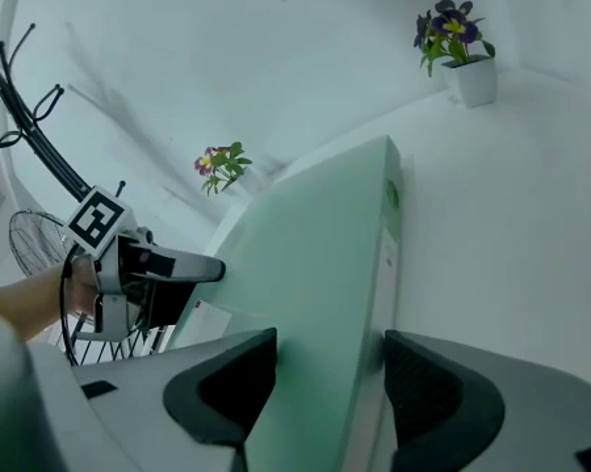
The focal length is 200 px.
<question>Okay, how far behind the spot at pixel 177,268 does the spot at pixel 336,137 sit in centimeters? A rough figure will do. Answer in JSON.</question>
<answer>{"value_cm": 22}</answer>
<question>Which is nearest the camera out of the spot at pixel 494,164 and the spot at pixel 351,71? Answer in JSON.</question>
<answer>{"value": "spot at pixel 494,164"}</answer>
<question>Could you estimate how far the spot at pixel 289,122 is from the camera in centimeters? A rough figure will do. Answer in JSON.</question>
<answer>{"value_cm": 42}</answer>
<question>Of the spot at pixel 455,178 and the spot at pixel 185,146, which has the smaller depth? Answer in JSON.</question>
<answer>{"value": "spot at pixel 455,178"}</answer>
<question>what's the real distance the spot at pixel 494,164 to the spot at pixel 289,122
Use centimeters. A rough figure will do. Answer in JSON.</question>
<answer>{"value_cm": 41}</answer>
